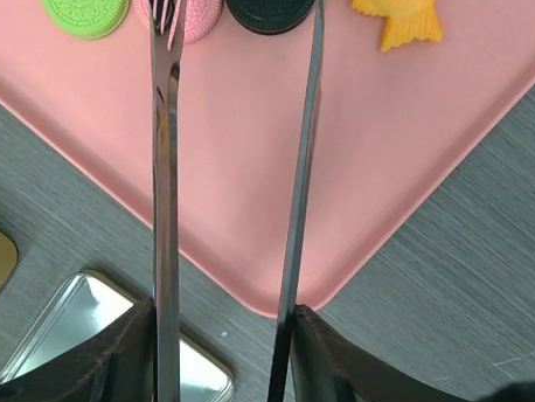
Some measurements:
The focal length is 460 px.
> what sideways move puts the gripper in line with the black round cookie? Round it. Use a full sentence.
I need to move sideways to line up with the black round cookie, and the move is 2 cm right.
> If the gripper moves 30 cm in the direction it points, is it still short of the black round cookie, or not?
No.
